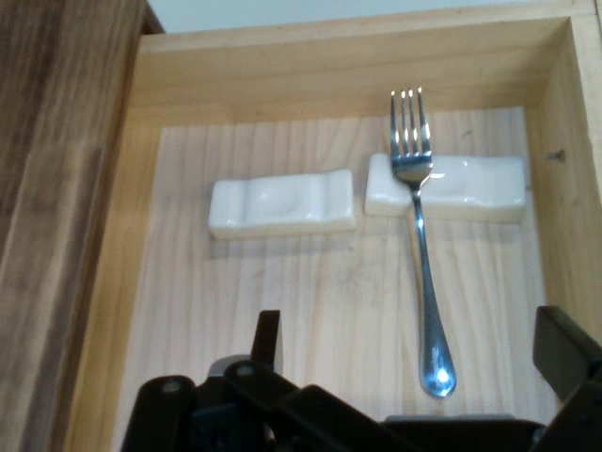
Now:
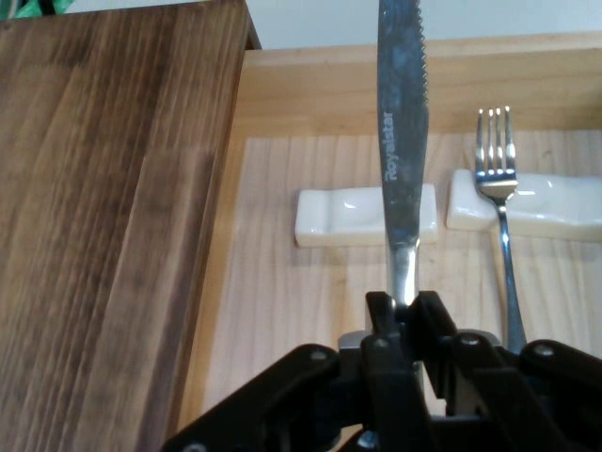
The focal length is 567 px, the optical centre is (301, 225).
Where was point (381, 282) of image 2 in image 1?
[299, 273]
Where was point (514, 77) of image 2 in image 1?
[423, 55]
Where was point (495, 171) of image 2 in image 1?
[411, 154]
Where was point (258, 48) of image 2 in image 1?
[158, 32]
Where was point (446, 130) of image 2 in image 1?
[364, 113]
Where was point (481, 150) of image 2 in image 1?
[395, 133]
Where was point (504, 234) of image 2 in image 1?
[419, 219]
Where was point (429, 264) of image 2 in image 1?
[348, 252]
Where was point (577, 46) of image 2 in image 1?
[483, 19]
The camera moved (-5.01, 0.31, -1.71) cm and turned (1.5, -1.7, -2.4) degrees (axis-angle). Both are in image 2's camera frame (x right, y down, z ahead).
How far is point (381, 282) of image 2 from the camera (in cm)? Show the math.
Same point in image 1: (299, 273)
Lens distortion: small
Without the rotation = (299, 273) rotated by (-1.5, 1.7, 2.4) degrees = (314, 288)
Parallax in x = 314 - 381 = -67 px
Pixels from centre = 314 - 301 = 13 px
Depth = (focal length * move right - pixels from centre * move ahead) / parallax = (567 * (-5.01) - 13 * (-1.71)) / (-67) = (-2840.67 - (-22.23)) / (-67) = -2818.44 / (-67) = 42.1 cm
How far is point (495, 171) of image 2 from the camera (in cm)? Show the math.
Same point in image 1: (411, 154)
Lens distortion: small
Without the rotation = (411, 154) rotated by (-1.5, 1.7, 2.4) degrees = (431, 174)
Parallax in x = 431 - 495 = -64 px
Pixels from centre = 431 - 301 = 130 px
Depth = (focal length * move right - pixels from centre * move ahead) / parallax = (567 * (-5.01) - 130 * (-1.71)) / (-64) = (-2840.67 - (-222.3)) / (-64) = -2618.37 / (-64) = 40.9 cm
